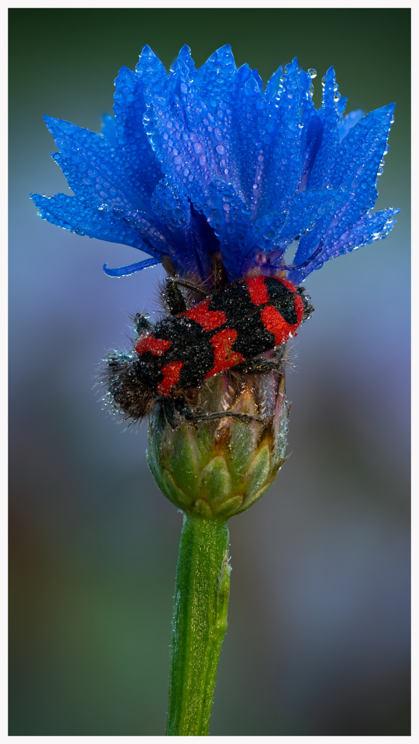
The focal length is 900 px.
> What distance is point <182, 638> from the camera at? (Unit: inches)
2.2
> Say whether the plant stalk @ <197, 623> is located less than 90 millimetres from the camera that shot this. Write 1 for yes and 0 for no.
1
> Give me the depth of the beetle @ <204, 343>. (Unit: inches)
2.2
